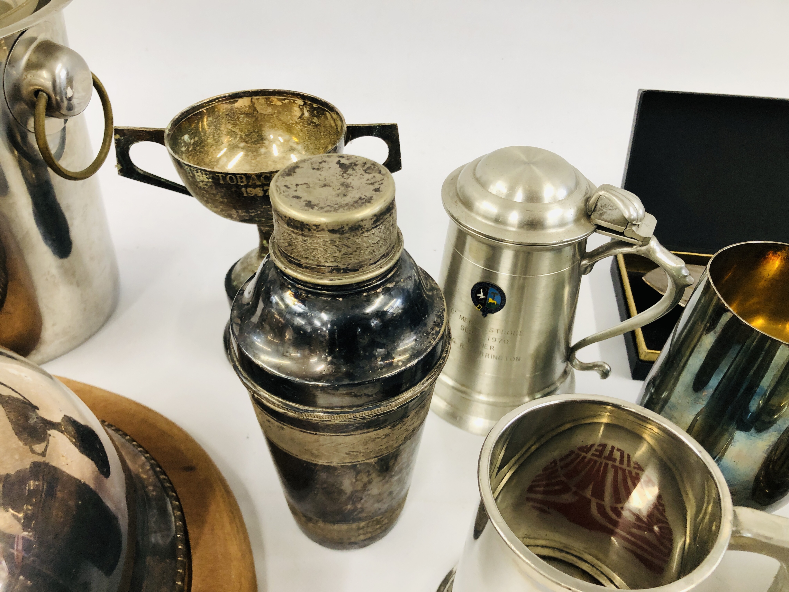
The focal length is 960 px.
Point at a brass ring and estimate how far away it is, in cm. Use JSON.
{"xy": [45, 143], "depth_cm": 54.3}
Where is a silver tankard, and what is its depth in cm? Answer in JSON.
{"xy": [529, 279], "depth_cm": 54.4}
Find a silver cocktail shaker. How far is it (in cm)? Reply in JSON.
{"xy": [340, 346], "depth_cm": 43.8}
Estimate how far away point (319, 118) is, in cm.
64.9
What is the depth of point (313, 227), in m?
0.417
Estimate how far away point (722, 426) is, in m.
0.507
